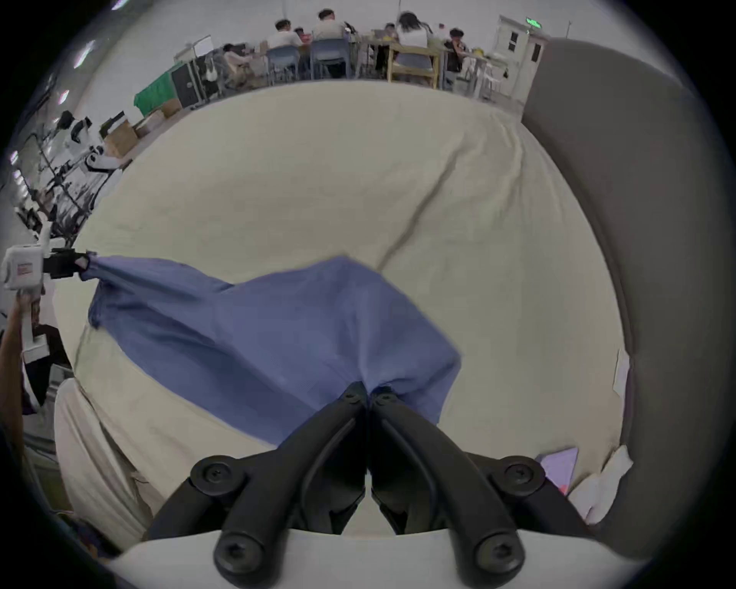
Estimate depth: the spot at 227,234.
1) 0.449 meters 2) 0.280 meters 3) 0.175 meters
2)
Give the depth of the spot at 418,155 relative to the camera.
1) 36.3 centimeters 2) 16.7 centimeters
1)
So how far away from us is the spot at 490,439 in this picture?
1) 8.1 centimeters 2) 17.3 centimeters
2)
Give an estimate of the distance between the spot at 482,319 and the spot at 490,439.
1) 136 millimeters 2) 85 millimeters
1)
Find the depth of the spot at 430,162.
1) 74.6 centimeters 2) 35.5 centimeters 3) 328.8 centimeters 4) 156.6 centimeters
2)
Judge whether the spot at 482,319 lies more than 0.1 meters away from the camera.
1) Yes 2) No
1)
